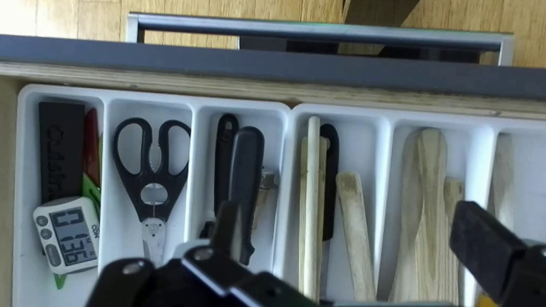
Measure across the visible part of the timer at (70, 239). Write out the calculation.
Actual span ≈ 8.4 cm
Endpoints: (60, 198), (79, 270)
Span in the image = √((79 − 60)² + (270 − 198)²) = 74 px
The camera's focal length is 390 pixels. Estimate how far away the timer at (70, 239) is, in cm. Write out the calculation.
Depth = focal length × actual span ÷ span in the image = 390 × 8.4 ÷ 74 = 44.3 cm
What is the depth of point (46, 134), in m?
0.41
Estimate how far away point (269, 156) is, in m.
0.39
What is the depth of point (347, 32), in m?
0.53
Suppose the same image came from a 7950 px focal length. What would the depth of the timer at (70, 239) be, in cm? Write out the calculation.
Depth = focal length × actual span ÷ span in the image = 7950 × 8.4 ÷ 74 = 902.4 cm
